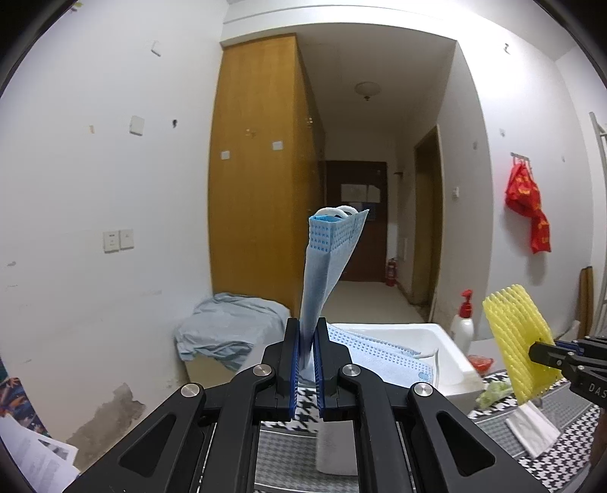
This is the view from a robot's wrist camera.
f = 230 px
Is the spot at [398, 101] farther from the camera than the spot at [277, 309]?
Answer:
Yes
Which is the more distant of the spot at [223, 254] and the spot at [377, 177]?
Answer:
spot at [377, 177]
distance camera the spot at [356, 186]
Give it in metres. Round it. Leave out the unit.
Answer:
3.7
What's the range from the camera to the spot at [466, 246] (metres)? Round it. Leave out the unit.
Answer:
1.5
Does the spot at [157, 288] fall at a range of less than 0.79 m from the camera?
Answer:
No
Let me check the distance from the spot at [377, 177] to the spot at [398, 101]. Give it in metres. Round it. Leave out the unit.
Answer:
1.5
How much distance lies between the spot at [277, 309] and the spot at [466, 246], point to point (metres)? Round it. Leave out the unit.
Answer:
1.5
